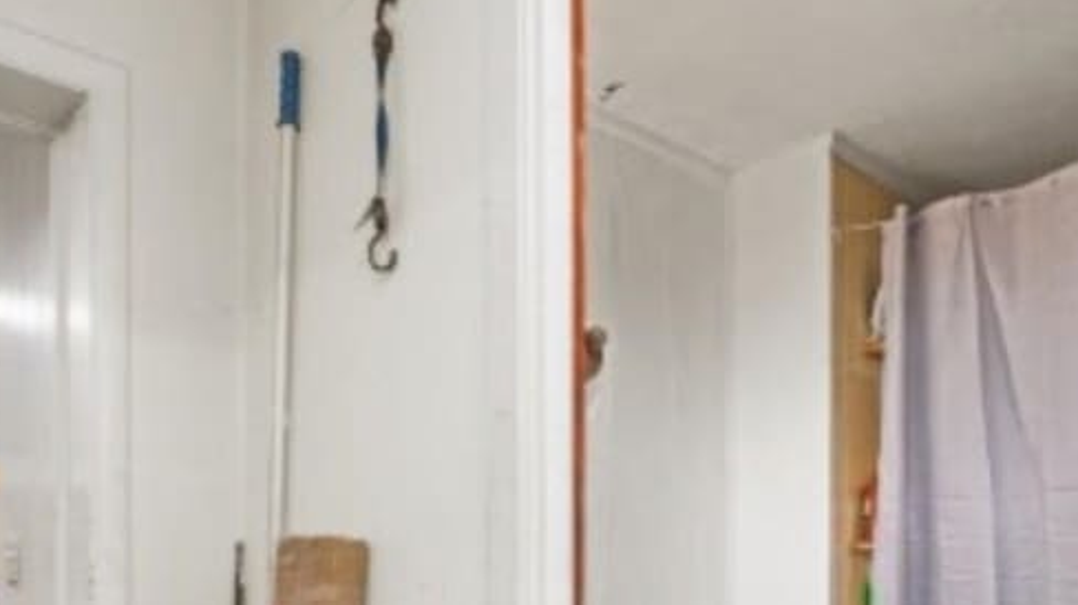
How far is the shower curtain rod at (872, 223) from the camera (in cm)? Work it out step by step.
Endpoints: (833, 226), (907, 208)
Physical size ≈ 20.9 cm
Size in the image = sqrt((907 - 833)^2 + (226 - 208)^2) = 76 px
Focal length ≈ 990 px
Depth = focal length * physical size / size in the image = 990 * 20.9 / 76 = 272.2 cm
